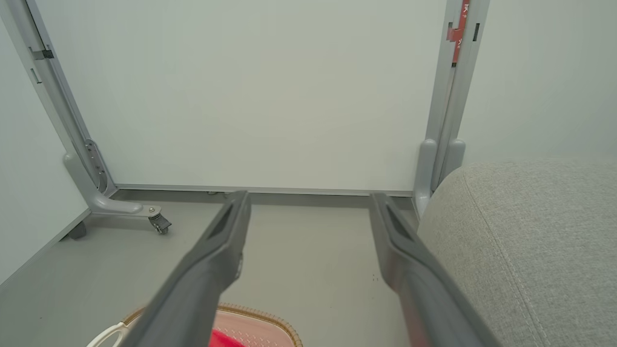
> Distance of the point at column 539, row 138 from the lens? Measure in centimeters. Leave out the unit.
72.1
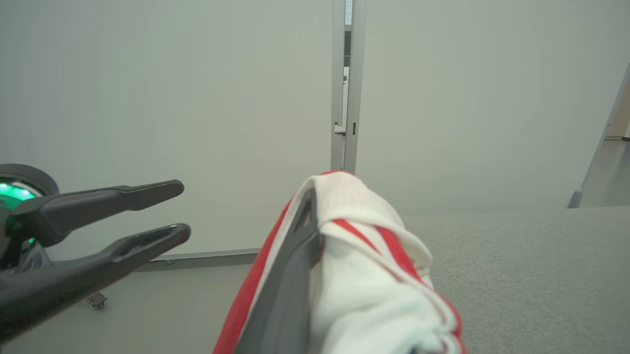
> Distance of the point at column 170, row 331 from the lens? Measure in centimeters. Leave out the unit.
62.7
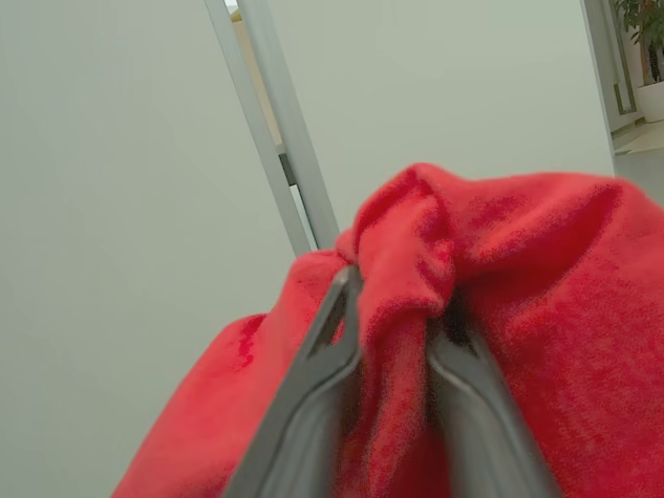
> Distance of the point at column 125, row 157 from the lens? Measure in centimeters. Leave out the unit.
60.2
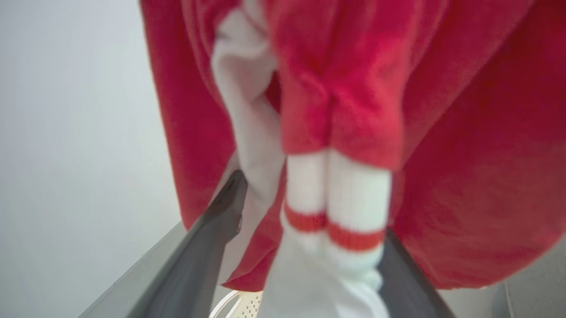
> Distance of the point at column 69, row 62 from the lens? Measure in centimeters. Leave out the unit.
44.4
